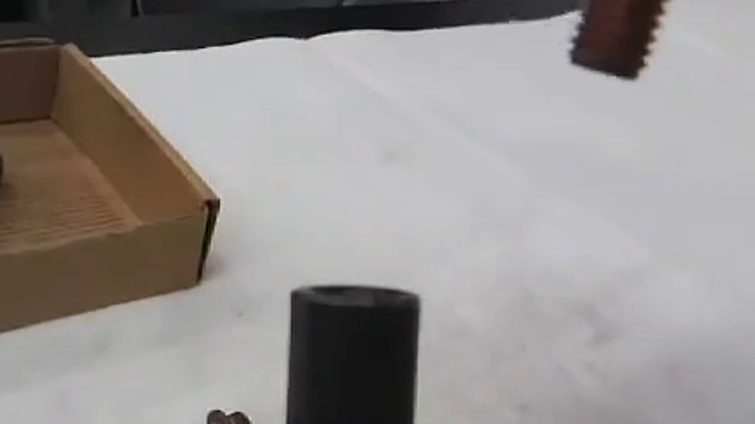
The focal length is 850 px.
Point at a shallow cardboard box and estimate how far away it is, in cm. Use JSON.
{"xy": [130, 262], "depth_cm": 32.4}
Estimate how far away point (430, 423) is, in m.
0.315
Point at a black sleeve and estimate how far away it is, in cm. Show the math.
Pixel: (352, 366)
Edges: (287, 417), (415, 422)
Size in the image = √((415 − 287)² + (422 − 417)²) = 128 px
Physical size ≈ 1.7 cm
Distance from the camera = focal length × physical size / size in the image = 850 × 1.7 / 128 = 11.3 cm
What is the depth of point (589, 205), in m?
0.488
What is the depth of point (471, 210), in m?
0.457
